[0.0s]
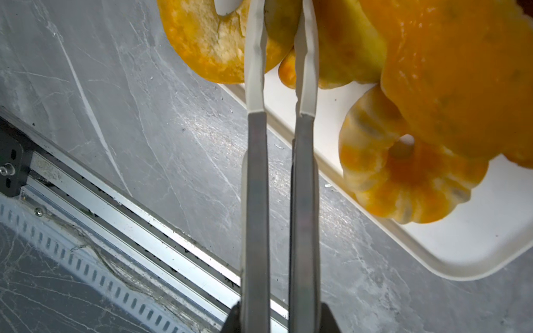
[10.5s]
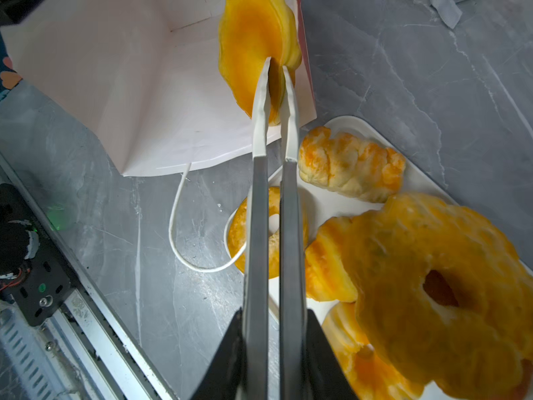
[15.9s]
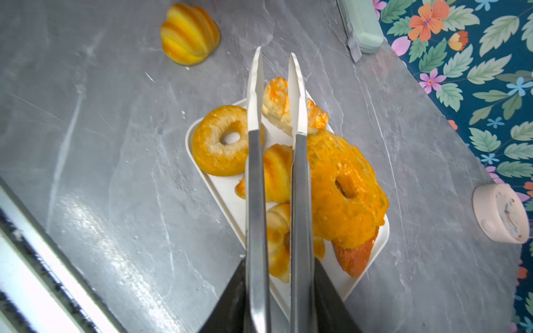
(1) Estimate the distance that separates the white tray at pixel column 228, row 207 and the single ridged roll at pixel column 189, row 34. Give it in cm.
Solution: 22.9 centimetres
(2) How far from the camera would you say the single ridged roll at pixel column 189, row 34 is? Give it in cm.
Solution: 25.9 centimetres
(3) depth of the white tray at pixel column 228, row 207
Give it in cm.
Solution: 24.8 centimetres
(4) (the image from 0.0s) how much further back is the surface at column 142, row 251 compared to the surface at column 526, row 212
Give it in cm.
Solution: 10.5 centimetres
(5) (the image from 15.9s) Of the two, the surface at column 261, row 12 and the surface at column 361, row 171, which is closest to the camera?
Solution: The surface at column 361, row 171
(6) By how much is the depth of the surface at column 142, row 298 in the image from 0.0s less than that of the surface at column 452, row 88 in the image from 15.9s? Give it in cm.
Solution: 18.6 centimetres
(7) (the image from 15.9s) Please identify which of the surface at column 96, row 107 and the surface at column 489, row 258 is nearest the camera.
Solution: The surface at column 96, row 107
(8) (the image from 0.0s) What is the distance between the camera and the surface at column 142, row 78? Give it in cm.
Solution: 23.5 centimetres
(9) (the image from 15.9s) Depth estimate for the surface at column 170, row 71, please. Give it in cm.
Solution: 27.4 centimetres
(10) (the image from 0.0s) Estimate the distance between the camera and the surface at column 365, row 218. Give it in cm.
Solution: 21.9 centimetres
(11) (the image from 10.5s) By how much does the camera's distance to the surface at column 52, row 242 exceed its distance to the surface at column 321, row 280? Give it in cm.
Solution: 10.4 centimetres
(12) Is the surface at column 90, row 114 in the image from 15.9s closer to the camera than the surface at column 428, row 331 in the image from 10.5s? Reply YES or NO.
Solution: NO
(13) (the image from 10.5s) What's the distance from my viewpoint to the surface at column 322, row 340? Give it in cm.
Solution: 6.7 centimetres
